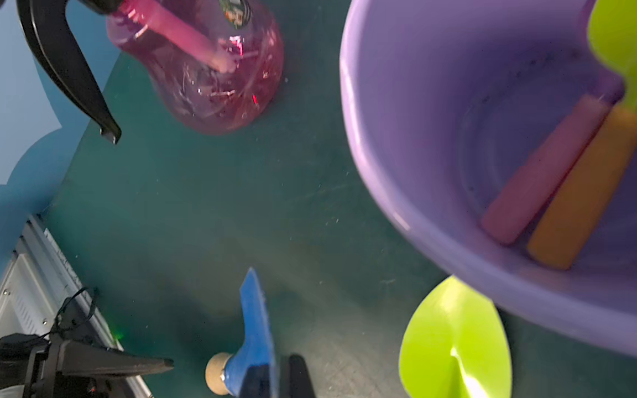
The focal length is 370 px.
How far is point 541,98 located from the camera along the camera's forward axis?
1.019ft

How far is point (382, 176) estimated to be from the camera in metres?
0.160

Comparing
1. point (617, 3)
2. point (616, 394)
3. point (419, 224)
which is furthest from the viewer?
point (616, 394)

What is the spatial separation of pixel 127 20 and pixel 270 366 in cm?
28.8

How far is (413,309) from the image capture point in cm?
32.0

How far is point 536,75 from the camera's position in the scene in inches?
12.40

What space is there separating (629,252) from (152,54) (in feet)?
1.210

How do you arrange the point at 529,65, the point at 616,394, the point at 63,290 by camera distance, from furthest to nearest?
the point at 63,290, the point at 529,65, the point at 616,394

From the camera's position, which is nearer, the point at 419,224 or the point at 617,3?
the point at 419,224

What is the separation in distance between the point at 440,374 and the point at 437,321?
0.116 ft

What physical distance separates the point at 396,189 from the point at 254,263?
0.855 feet

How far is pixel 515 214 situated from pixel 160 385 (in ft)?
1.277

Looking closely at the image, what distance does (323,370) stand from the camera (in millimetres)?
340

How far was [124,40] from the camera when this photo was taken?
0.280 m

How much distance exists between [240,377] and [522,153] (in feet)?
0.828

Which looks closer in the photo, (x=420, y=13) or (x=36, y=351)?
(x=420, y=13)

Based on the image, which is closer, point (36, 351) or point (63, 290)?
point (36, 351)

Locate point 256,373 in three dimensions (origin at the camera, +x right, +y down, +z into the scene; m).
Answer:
(-0.015, 0.038, 0.087)

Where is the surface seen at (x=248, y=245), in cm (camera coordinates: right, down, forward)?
(-7.8, 4.5, 39.7)

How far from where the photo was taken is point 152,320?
0.435 meters

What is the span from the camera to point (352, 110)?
0.566 feet

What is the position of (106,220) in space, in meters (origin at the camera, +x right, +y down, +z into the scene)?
(-0.314, 0.030, 0.506)

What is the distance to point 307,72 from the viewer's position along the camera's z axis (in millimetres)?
406
